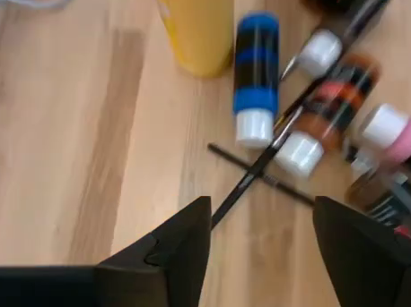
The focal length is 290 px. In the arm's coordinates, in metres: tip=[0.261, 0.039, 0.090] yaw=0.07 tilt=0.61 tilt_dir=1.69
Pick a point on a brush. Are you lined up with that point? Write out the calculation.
Brush: pixel (257, 170)
Where the gripper would land if lowered vertically: (257, 222)
Offset right in the image ~ 0.002 m
Offset up in the image ~ 0.037 m
Image right, in the arm's axes = (cos(yaw), sin(yaw)) = (cos(0.07), sin(0.07)) = (0.998, 0.070)
Image up, in the arm's axes = (-sin(yaw), cos(yaw)) = (-0.070, 0.998)
Move = offset right * image right + offset up * image up = 0.002 * (0.998, 0.070) + 0.037 * (-0.070, 0.998) = (-0.001, 0.037) m
New position = tip + move = (0.261, 0.039) + (-0.001, 0.037) = (0.260, 0.076) m
Distance to move = sqrt((-0.001)**2 + 0.037**2) = 0.037 m
Lined up (within 0.02 m)? 0.037 >= 0.02, so no
